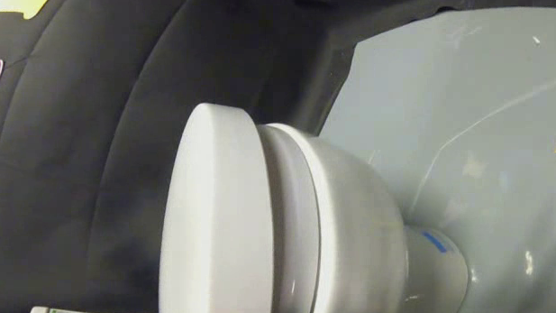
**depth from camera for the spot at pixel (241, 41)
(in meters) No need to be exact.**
The depth is 0.78 m.

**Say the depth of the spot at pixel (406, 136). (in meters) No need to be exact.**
It's roughly 0.51 m from the lens.

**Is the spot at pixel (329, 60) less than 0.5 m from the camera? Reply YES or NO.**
NO

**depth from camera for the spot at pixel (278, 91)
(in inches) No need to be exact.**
Looks like 34 in.

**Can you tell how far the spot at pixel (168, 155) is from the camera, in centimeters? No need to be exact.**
I'd estimate 77 cm.

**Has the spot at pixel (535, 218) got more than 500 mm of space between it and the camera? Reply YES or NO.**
NO

